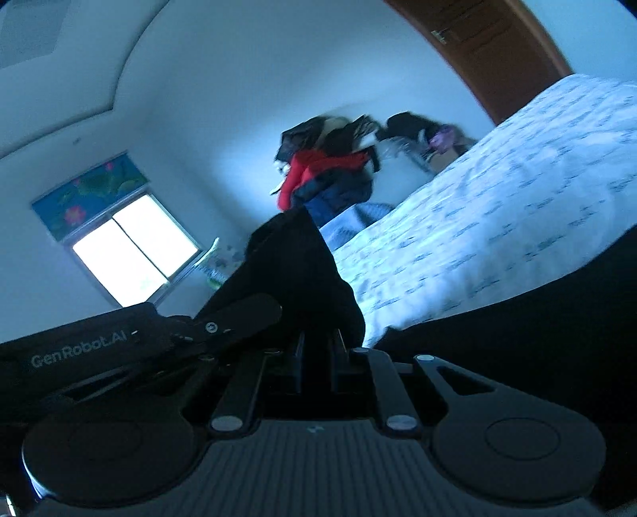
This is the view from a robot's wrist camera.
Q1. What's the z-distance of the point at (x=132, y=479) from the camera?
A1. Approximately 0.03 metres

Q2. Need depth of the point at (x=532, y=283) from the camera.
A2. Approximately 0.22 metres

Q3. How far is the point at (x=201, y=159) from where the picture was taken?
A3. Approximately 2.88 metres

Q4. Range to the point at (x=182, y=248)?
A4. Approximately 2.75 metres

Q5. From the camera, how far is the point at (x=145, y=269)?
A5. Approximately 2.40 metres

